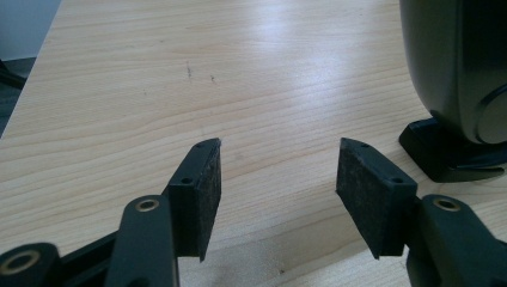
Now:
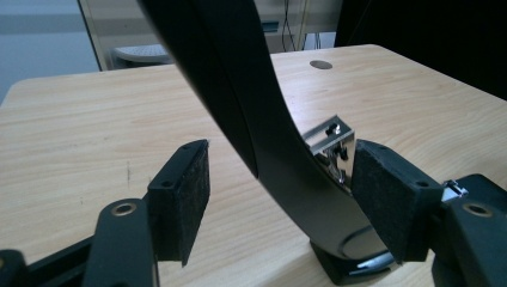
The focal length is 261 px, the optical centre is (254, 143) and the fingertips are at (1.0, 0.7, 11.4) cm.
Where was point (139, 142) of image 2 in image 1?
[196, 45]
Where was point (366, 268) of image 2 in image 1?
[479, 163]
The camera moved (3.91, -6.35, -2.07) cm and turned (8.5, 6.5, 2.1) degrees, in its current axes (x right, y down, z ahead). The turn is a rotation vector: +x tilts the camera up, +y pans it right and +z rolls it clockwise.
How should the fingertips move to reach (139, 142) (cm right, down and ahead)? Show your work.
Same point in image 1: (196, 45)
Lens distortion: small
Without the rotation = (196, 45) rotated by (-8.5, -6.5, -2.1) degrees = (164, 87)
Disparity in y = 87 - 142 = -55 px
Pixels from centre = 87 - 143 = -56 px
Depth = (focal length × move down - pixels from centre × move ahead) / disparity = (261 × (-6.35) - (-56) × (-2.07)) / (-55) = (-1657.35 - 115.92) / (-55) = -1773.27 / (-55) = 32.2 cm
Right of the camera = (x - centre x) × depth / focal length = (139 - 254) × 32.2 / 261 = -14.2 cm
Down from the camera = (y - centre y) × depth / focal length = (142 - 143) × 32.2 / 261 = -0.1 cm
Offset = (right, down, depth) - fingertips = (-14.2, -0.1, 32.2) - (1.0, 0.7, 11.4) = (-15.2, -0.8, 20.8) cm
Between the fingers? no
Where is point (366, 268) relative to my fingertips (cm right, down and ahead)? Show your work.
Same point in image 1: (479, 163)
Lens distortion: small
Without the rotation = (479, 163) rotated by (-8.5, -6.5, -2.1) degrees = (437, 192)
Disparity in y = 192 - 268 = -76 px
Pixels from centre = 192 - 143 = 49 px
Depth = (focal length × move down - pixels from centre × move ahead) / disparity = (261 × (-6.35) - 49 × (-2.07)) / (-76) = (-1657.35 - (-101.43)) / (-76) = -1555.92 / (-76) = 20.5 cm
Right of the camera = (x - centre x) × depth / focal length = (366 - 254) × 20.5 / 261 = 8.8 cm
Down from the camera = (y - centre y) × depth / focal length = (268 - 143) × 20.5 / 261 = 9.8 cm
Offset = (right, down, depth) - fingertips = (8.8, 9.8, 20.5) - (1.0, 0.7, 11.4) = (7.8, 9.1, 9.1) cm
Between the fingers? no
